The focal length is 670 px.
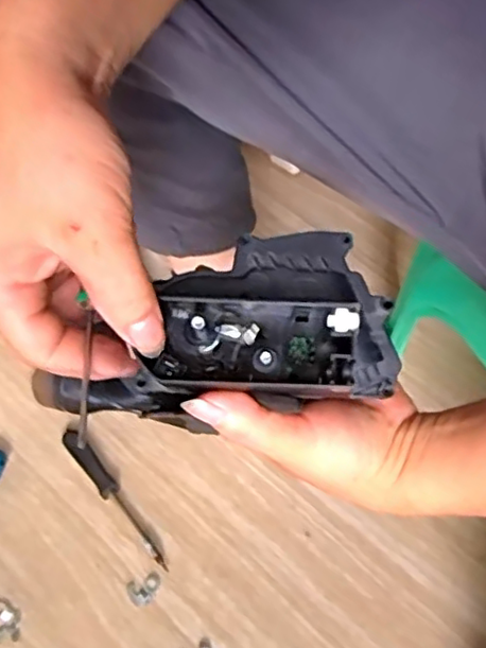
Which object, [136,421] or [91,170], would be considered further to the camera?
[136,421]

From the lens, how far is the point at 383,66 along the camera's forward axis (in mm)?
385

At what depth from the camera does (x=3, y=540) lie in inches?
24.54

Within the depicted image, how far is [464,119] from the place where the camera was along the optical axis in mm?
381

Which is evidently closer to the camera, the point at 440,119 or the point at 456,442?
the point at 456,442

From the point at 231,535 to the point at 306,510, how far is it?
74mm

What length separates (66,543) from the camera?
61.8 cm

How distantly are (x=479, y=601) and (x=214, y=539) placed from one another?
24.3 centimetres

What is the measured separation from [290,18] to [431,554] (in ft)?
1.446

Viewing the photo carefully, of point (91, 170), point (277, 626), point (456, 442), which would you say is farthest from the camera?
point (277, 626)

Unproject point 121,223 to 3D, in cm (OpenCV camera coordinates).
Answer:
(-4.5, -3.6, 25.9)

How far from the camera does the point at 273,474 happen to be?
2.103 ft

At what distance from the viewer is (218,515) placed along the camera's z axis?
63.2 centimetres

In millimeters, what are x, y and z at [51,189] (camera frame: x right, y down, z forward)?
(-68, -47, 252)

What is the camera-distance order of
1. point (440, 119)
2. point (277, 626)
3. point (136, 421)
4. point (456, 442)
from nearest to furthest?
point (456, 442)
point (440, 119)
point (277, 626)
point (136, 421)

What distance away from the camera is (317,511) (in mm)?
616

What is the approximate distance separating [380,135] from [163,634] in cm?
44.0

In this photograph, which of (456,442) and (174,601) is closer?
(456,442)

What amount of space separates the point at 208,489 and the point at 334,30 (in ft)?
1.328

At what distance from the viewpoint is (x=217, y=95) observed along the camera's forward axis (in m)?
0.436

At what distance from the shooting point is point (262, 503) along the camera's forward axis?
622mm

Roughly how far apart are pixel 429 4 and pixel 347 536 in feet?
1.395

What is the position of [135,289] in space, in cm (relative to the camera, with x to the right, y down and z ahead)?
(-4.2, -1.3, 26.7)
